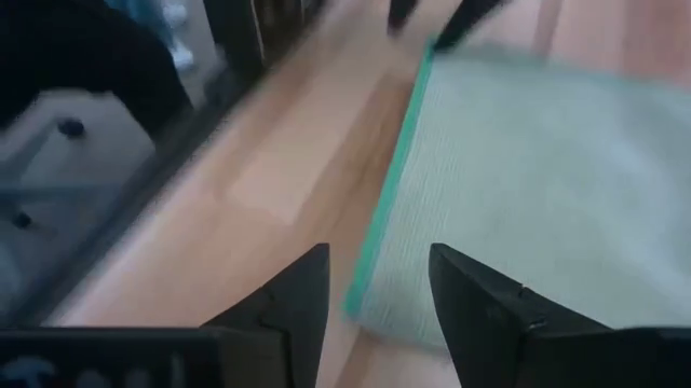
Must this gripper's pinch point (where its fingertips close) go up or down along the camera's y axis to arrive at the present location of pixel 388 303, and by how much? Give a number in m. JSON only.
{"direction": "down", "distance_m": 0.023}

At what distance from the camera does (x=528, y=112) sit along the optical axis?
0.638ft

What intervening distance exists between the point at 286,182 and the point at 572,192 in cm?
13.7

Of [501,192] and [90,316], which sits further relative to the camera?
[501,192]

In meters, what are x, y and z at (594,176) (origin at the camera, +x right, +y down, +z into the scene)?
(0.124, -0.010, 0.175)

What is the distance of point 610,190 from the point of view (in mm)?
171

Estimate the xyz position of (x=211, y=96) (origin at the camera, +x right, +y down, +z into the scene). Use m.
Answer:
(-0.070, -0.051, 0.180)

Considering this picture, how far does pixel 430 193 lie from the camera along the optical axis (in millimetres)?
162

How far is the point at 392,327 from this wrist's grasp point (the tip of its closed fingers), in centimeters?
3.7

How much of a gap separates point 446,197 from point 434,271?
2.56 inches

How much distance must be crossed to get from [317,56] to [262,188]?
9.4 centimetres

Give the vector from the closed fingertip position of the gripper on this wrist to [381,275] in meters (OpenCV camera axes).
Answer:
(0.003, 0.013, 0.031)

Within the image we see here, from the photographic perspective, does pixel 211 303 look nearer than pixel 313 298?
No

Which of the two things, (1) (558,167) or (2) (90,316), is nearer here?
(2) (90,316)

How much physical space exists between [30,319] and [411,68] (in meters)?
0.207

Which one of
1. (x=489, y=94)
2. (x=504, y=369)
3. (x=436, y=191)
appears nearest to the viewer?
(x=504, y=369)

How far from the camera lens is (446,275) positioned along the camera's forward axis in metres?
0.092

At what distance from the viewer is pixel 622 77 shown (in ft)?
0.716

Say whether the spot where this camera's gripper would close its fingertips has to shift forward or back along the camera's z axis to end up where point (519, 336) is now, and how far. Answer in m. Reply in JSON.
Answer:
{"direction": "back", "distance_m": 0.048}

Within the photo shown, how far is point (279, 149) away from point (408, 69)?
9.3cm

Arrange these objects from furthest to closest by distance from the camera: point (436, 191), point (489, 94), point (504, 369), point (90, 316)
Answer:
point (489, 94) → point (436, 191) → point (90, 316) → point (504, 369)

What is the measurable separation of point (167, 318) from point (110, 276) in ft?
0.094

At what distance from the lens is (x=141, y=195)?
0.489 feet

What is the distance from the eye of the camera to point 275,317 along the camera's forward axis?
6.1 cm

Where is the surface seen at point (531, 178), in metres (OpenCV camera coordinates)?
(0.090, -0.009, 0.171)

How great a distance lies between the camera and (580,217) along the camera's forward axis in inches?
6.36

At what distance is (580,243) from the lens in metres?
0.155
